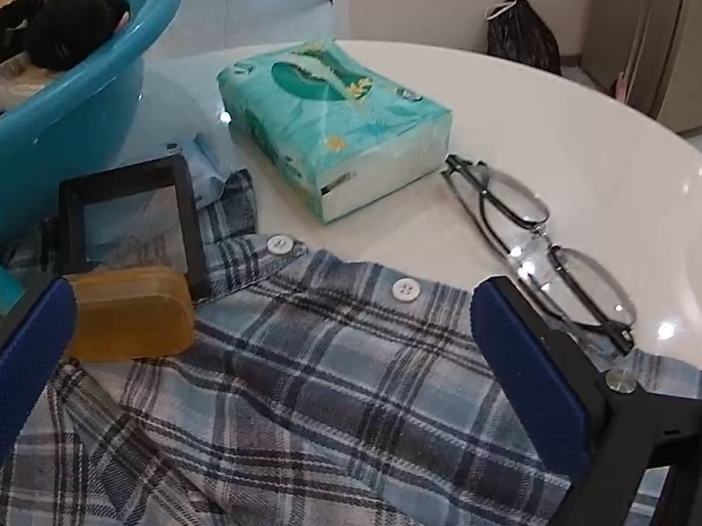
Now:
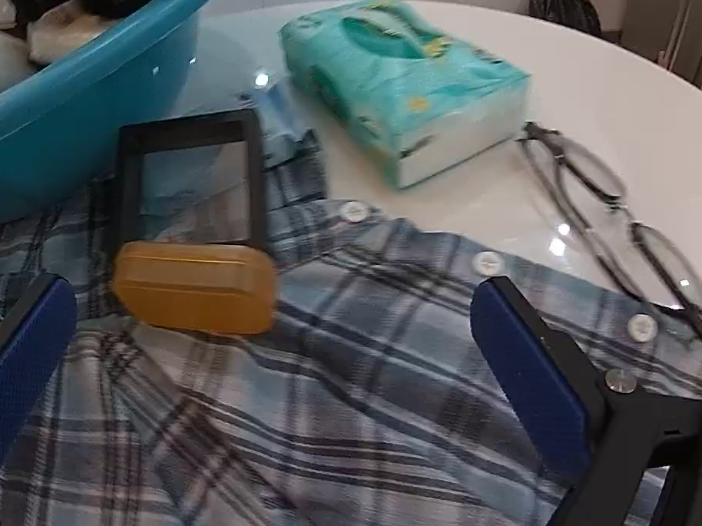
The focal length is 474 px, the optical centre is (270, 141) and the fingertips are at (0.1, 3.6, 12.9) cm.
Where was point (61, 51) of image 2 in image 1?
[14, 100]
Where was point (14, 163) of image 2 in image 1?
out of view
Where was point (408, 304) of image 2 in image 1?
[328, 328]
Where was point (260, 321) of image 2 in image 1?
[186, 338]
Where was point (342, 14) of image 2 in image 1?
[274, 59]
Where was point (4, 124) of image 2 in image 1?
out of view
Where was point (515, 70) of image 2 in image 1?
[436, 106]
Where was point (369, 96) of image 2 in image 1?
[292, 137]
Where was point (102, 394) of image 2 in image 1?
[52, 410]
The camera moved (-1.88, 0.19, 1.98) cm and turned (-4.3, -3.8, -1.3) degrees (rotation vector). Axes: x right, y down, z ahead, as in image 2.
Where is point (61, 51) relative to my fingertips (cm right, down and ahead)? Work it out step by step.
In image 1: (14, 100)
Lens distortion: too large to triangulate
Depth by eye ≈ 20.4 cm
Right of the camera ≈ -9.8 cm
Down from the camera ≈ -4.3 cm
From the fingertips = (right, down, depth) - fingertips = (-9.8, -4.3, 20.4) - (0.1, 3.6, 12.9) = (-9.9, -7.9, 7.5) cm
Between the fingers? no
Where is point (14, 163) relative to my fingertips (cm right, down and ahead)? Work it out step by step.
In image 1: out of view, so can't triangulate
Depth by eye ≈ 19.0 cm
Right of the camera ≈ -11.5 cm
Down from the camera ≈ 1.0 cm
From the fingertips = (right, down, depth) - fingertips = (-11.5, 1.0, 19.0) - (0.1, 3.6, 12.9) = (-11.6, -2.6, 6.1) cm
Between the fingers? no
